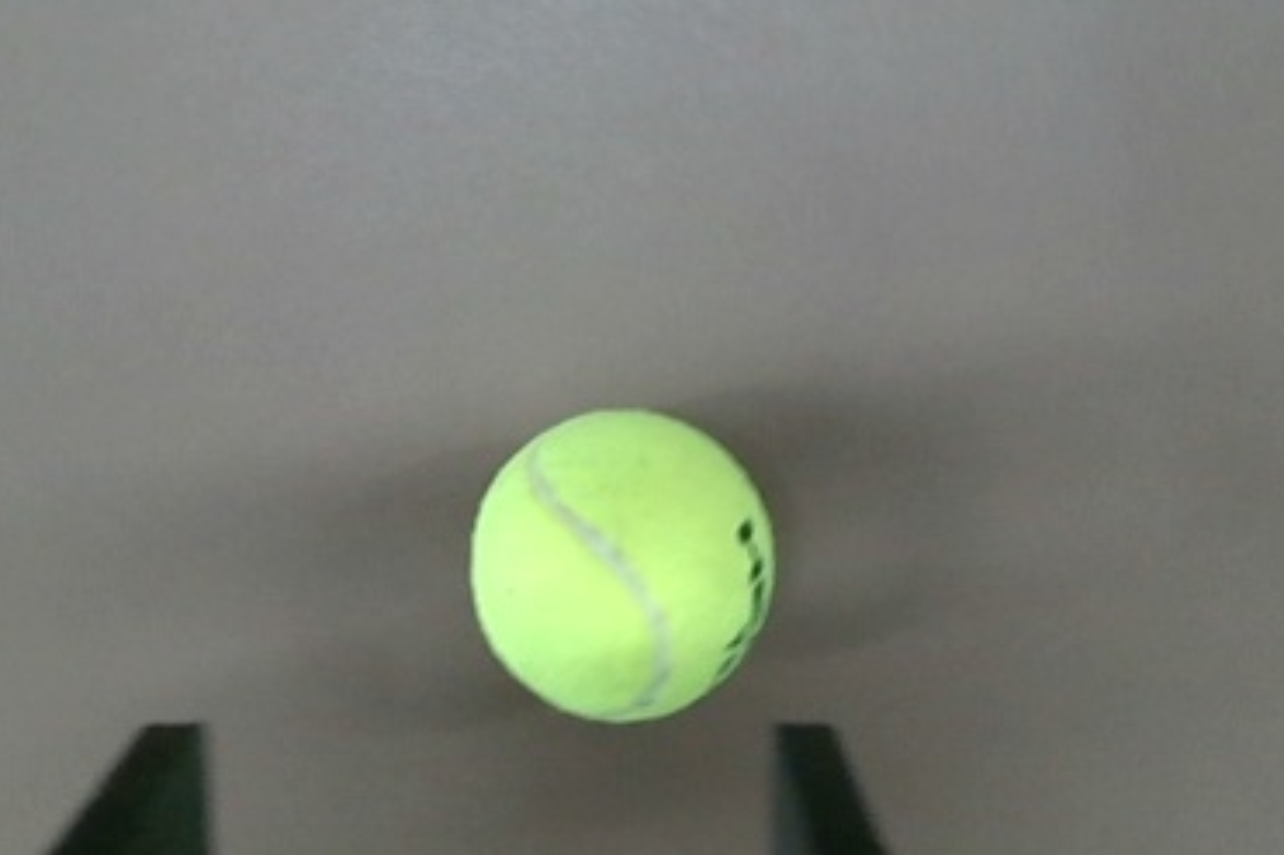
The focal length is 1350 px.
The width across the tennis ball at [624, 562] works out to 6.5 cm.
